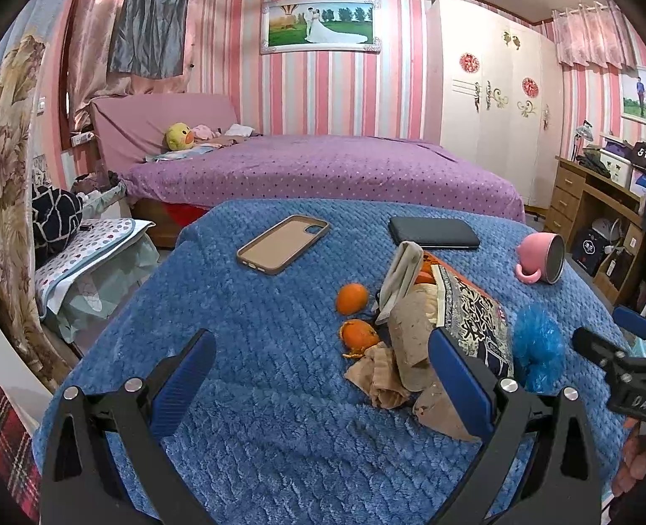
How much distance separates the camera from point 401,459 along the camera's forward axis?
0.441 feet

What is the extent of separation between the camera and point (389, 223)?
41.9 centimetres

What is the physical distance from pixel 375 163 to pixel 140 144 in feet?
4.86

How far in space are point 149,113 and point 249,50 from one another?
1681 millimetres

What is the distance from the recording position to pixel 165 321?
23.5 cm

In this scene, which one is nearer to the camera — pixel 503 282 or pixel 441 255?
pixel 503 282

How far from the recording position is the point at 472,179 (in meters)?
0.94

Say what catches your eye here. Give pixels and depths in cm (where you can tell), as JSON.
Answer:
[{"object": "crumpled blue plastic bag", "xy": [537, 348]}, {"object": "printed snack bag", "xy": [472, 323], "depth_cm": 17.8}, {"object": "purple bed", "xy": [321, 172], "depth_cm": 100.0}, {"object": "tan phone case", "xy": [282, 243], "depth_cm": 37.1}, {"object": "blue blanket", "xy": [253, 369], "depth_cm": 20.2}]

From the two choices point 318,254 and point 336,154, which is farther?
point 336,154

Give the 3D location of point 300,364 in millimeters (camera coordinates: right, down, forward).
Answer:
(-19, 87, 209)

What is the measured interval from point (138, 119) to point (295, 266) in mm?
1744

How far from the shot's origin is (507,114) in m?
1.72

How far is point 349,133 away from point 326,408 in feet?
9.58

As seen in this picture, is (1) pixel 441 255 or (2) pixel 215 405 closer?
(2) pixel 215 405

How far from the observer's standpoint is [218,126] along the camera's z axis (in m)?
2.23

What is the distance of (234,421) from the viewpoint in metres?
0.15

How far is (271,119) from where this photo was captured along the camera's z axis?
2622mm

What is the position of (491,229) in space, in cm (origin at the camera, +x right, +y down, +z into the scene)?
(32.8, -6.4, 42.7)
